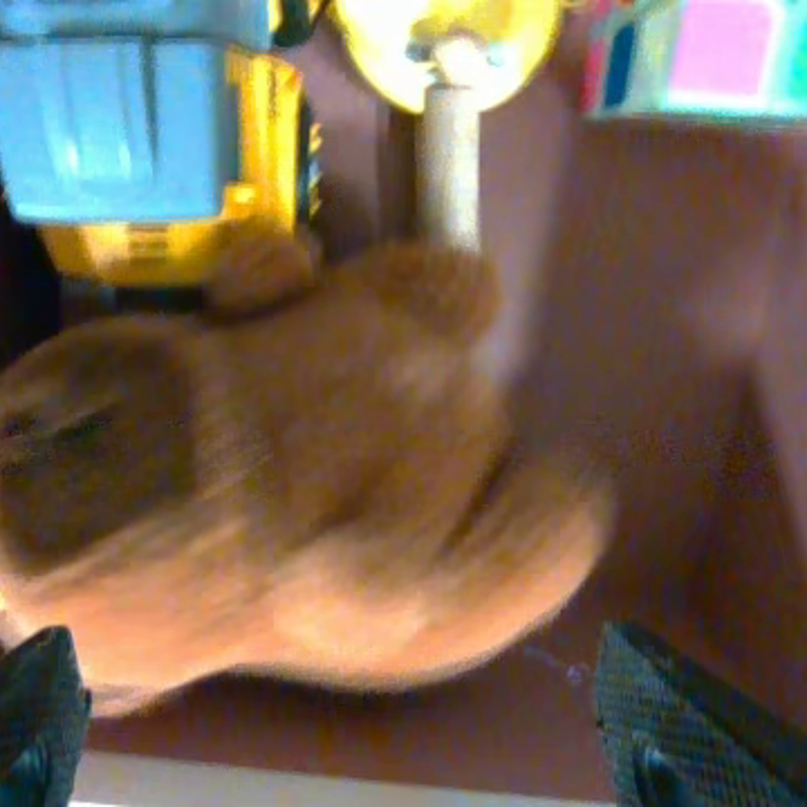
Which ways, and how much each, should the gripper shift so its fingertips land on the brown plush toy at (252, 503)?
1.5cm left, 0.6cm up, 2.9cm forward
